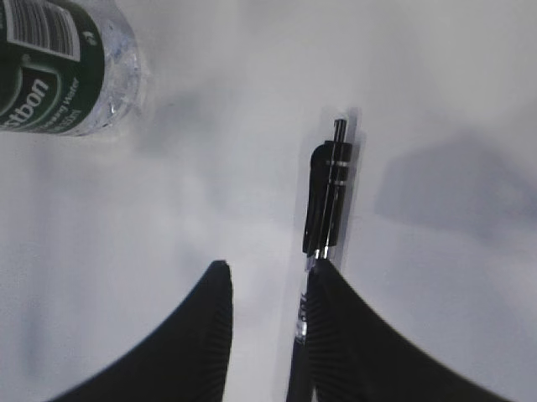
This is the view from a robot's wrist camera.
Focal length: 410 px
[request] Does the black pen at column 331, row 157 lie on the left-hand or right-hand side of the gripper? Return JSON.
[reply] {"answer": "right"}
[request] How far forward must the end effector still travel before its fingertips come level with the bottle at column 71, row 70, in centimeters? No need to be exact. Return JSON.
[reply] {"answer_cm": 7}
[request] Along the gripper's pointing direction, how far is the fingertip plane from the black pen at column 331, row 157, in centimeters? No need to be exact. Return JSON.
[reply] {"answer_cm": 5}
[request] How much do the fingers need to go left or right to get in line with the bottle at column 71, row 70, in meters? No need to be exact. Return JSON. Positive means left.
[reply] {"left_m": 0.07}
